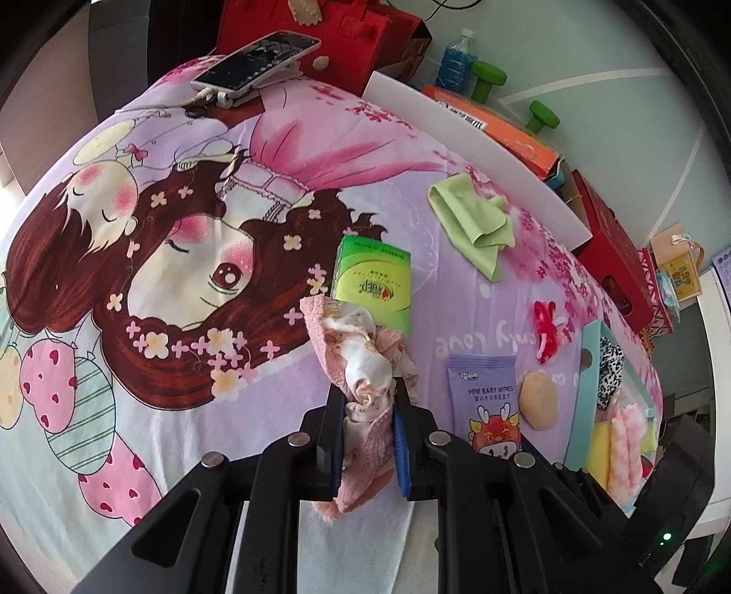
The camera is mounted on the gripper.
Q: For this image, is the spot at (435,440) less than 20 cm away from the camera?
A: yes
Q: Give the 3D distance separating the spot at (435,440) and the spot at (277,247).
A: about 14.4 cm
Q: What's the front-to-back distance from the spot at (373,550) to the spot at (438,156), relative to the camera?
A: about 15.4 cm
